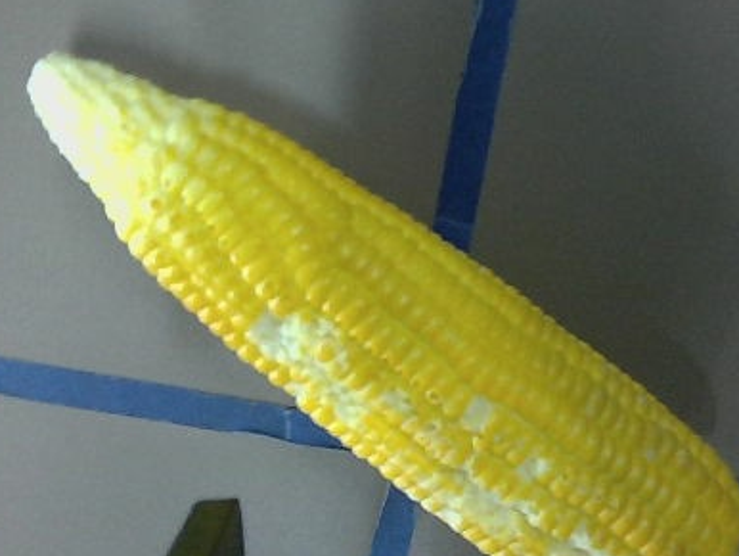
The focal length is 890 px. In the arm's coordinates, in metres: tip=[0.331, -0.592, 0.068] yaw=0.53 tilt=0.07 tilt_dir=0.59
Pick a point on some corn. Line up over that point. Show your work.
Corn: at (491, 413)
Going straight down, the gripper lands at: (492, 465)
Gap right in the picture ≈ -0.001 m
Gap up in the picture ≈ 0.011 m
Picture right, in the arm's axes = (cos(yaw), sin(yaw)) = (cos(0.53), sin(0.53)) = (0.863, 0.506)
Picture up, in the arm's axes = (-sin(yaw), cos(yaw)) = (-0.506, 0.863)
Move = gap right · picture right + gap up · picture up = -0.001 · (0.863, 0.506) + 0.011 · (-0.506, 0.863) = (-0.006, 0.009) m
Goal = tip + move = (0.331, -0.592) + (-0.006, 0.009) = (0.325, -0.583) m
Distance to move = √((-0.006)² + 0.009²) = 0.011 m
Lined up already (within 0.02 m)? 0.011 < 0.02, so yes
